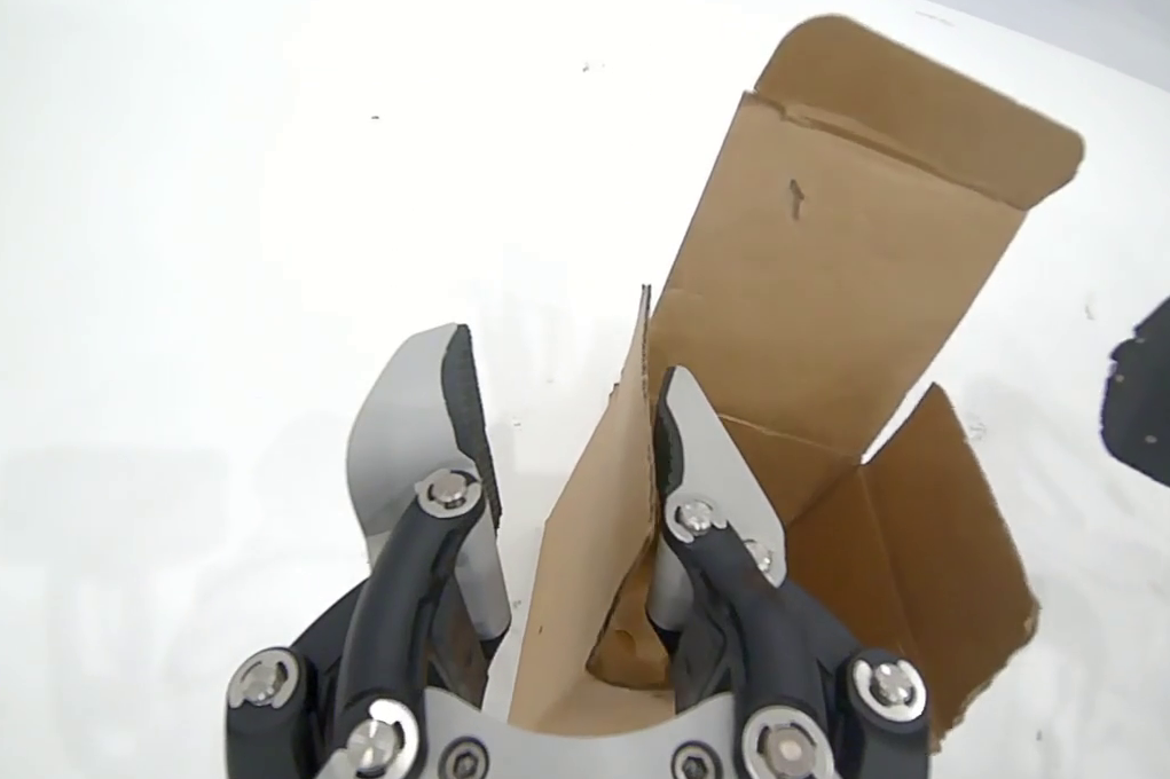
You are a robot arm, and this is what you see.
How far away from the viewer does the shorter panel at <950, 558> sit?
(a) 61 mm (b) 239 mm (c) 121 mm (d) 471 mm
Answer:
(c)
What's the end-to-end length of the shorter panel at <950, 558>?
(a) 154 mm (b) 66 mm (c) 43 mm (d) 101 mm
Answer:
(b)
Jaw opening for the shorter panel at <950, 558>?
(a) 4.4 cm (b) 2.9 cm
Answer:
(b)
